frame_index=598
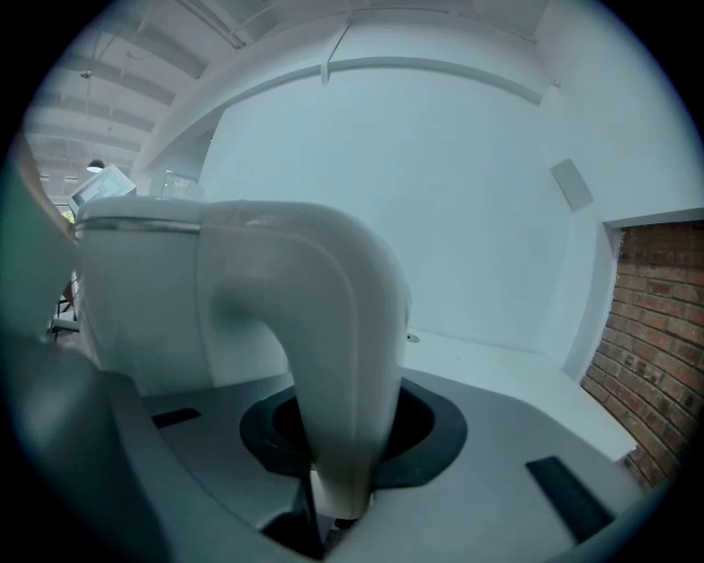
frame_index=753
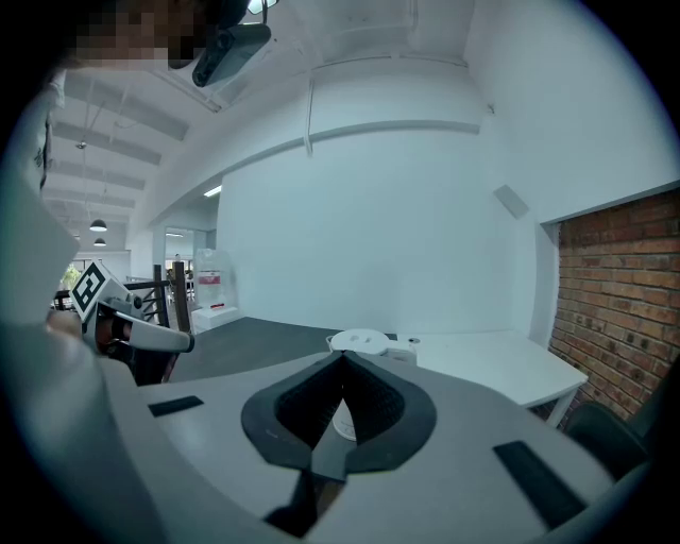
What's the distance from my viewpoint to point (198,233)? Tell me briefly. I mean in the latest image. Somewhere near 3.20 m.
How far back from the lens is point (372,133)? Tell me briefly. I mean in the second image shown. 0.88 m from the camera.
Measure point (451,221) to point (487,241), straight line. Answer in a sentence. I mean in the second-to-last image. I'd say 0.17 m.
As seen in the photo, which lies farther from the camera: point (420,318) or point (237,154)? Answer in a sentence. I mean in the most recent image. It's point (237,154).
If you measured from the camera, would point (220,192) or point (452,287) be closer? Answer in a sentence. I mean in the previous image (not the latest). That's point (452,287).
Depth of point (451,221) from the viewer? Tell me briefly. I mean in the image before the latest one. Maybe 0.56 m.
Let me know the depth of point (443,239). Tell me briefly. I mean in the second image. Roughly 0.82 m.
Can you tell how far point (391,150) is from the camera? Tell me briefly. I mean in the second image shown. 0.86 m from the camera.
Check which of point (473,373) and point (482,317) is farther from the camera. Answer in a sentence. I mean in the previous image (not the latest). That would be point (482,317).
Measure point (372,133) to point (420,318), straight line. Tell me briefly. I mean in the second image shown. Close to 1.25 m.
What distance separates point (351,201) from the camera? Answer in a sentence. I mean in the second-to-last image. I'd say 0.65 m.
